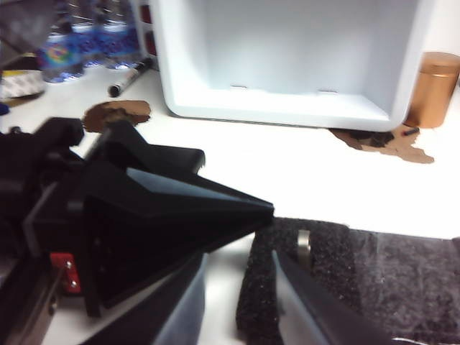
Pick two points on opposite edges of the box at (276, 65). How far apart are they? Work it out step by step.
Physical span ≈ 24.2 cm
Edge pixels: (159, 65), (418, 65)
Span in the image = 418 - 159 = 259 px
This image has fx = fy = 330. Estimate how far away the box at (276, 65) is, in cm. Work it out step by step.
Depth = focal length · physical span / span in the image = 330 · 24.2 / 259 = 30.8 cm
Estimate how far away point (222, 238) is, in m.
0.137
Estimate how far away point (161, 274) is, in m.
0.134
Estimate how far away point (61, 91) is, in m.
0.478
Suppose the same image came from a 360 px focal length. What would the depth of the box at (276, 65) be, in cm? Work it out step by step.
Depth = focal length · physical span / span in the image = 360 · 24.2 / 259 = 33.6 cm
